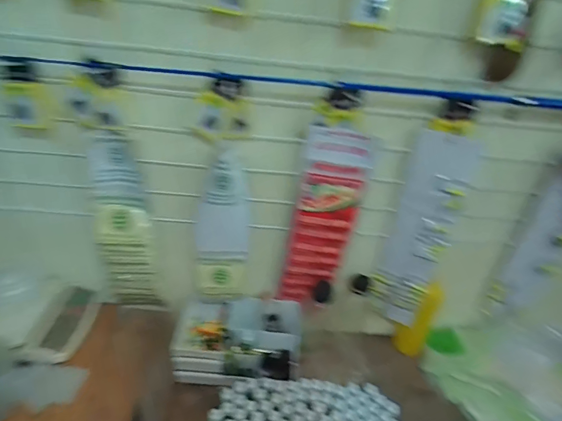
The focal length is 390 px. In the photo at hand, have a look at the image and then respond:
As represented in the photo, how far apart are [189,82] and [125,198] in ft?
0.756

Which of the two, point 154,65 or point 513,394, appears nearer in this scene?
point 154,65

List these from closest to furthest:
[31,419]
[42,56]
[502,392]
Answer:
[42,56], [31,419], [502,392]

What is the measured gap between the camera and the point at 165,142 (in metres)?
0.728

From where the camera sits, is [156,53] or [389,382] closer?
[156,53]

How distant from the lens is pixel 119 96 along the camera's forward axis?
0.563 metres

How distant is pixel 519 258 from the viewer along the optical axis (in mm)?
759

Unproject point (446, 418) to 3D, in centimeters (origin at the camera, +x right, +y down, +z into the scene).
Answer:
(31.1, 39.1, 73.8)

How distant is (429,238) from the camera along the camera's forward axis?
27.07 inches

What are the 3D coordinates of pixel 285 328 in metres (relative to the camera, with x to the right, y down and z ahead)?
(0.009, 0.244, 0.808)

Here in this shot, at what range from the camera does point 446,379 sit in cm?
79.4

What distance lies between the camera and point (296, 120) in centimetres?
58.4

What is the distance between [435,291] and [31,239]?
2.536 feet

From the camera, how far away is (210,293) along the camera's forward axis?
2.481ft

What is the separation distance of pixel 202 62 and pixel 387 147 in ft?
0.999

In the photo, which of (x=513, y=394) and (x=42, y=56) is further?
(x=513, y=394)

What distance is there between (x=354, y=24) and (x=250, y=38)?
136 millimetres

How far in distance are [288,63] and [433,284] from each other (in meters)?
0.488

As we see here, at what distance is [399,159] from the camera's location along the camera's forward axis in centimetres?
63.1

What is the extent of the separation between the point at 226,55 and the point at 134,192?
27.5 cm

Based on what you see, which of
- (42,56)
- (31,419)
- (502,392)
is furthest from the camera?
(502,392)

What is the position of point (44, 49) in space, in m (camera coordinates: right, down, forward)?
(-0.311, -0.213, 0.517)

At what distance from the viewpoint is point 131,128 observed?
0.592m
